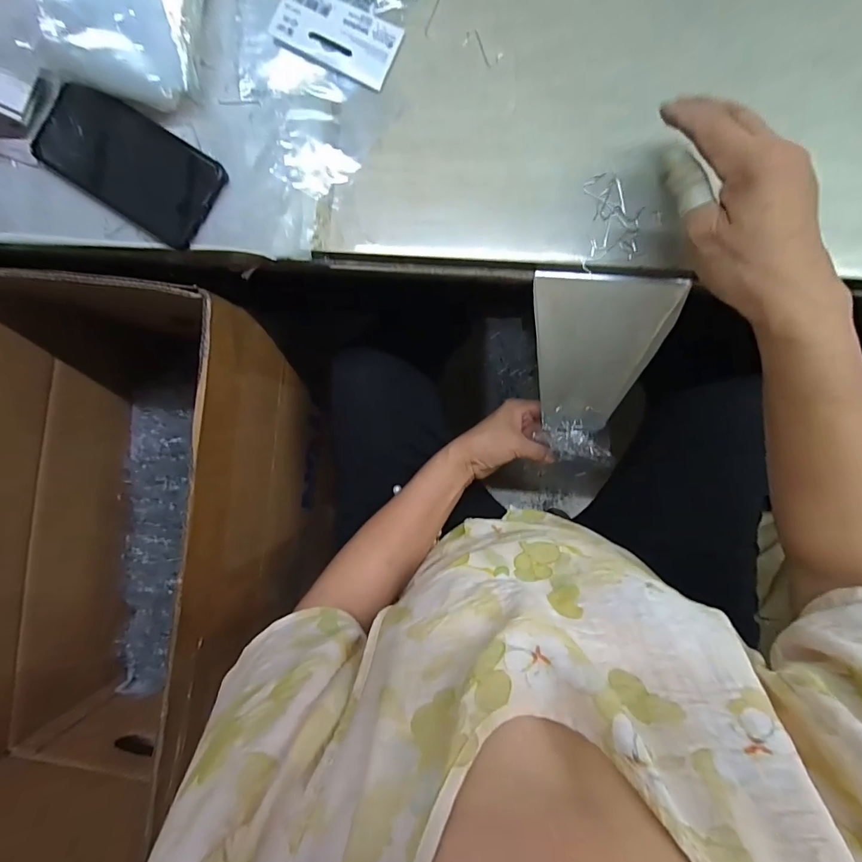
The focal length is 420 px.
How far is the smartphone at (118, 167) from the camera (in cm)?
35.7
